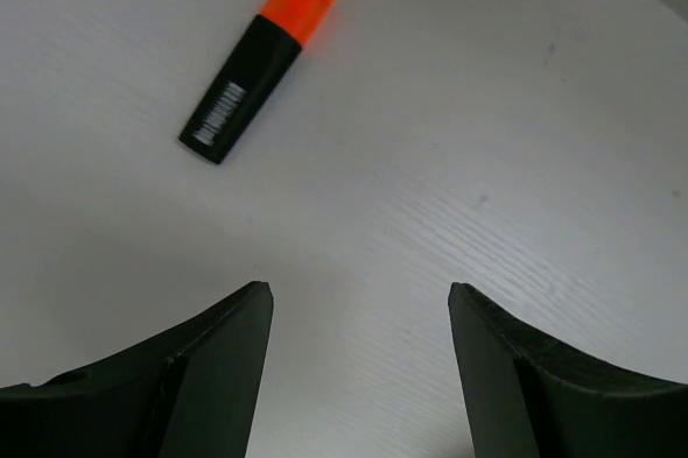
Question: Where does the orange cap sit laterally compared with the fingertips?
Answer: 31 mm left.

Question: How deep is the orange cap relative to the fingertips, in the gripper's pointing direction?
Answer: 148 mm.

